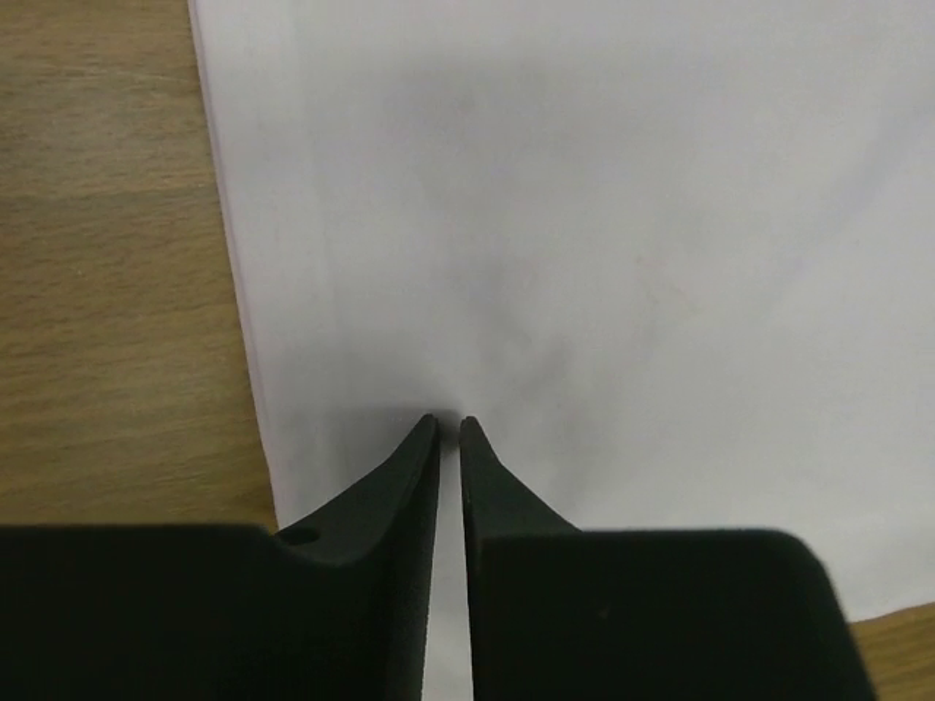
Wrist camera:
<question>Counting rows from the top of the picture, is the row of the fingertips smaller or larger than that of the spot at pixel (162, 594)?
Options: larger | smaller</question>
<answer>smaller</answer>
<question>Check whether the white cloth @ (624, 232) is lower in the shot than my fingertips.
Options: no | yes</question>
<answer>no</answer>
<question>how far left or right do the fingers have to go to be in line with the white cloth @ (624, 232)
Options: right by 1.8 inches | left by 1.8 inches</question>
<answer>right by 1.8 inches</answer>
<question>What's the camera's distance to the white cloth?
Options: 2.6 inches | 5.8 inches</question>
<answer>5.8 inches</answer>
